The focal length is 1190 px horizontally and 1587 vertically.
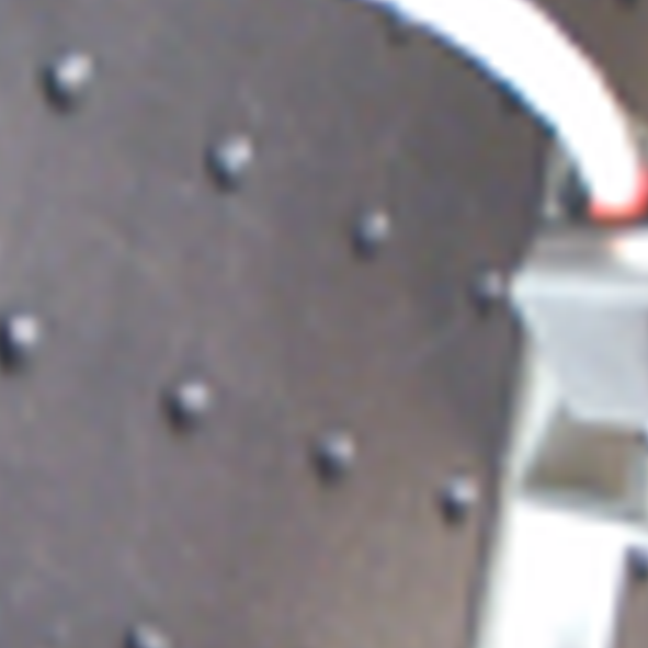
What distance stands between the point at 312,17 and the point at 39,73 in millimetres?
42

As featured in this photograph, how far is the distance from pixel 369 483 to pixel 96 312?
4.7 centimetres

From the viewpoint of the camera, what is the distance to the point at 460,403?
184 millimetres

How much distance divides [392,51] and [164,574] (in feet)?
0.22

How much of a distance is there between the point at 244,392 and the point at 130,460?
0.02m

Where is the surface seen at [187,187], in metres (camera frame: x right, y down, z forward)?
(-0.018, -0.013, 0.154)

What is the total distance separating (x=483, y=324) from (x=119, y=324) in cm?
6.3

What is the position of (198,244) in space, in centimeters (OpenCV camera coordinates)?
(-1.6, -0.8, 15.5)

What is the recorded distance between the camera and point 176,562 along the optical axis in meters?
0.15

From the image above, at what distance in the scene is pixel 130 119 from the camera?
0.487ft

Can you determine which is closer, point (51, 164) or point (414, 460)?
point (51, 164)

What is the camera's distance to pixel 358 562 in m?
0.17

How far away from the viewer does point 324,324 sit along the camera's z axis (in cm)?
16.8

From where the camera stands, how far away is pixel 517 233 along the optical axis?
0.19m

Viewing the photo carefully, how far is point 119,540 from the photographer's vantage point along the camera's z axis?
0.15 m

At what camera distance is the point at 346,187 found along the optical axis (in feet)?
0.56

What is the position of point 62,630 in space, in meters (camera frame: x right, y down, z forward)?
(-0.032, 0.029, 0.144)

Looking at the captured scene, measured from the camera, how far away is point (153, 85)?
0.15m

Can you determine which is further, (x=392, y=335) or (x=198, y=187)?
(x=392, y=335)

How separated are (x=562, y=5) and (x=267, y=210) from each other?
0.07 meters
